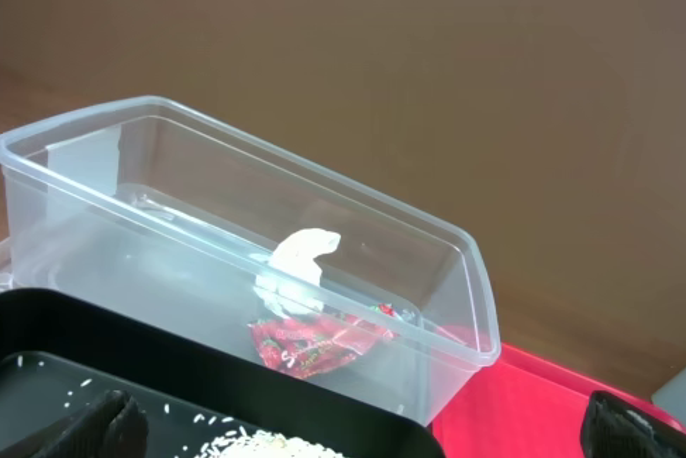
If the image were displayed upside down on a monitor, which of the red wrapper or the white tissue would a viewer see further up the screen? the red wrapper
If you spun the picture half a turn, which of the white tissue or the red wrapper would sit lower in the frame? the white tissue
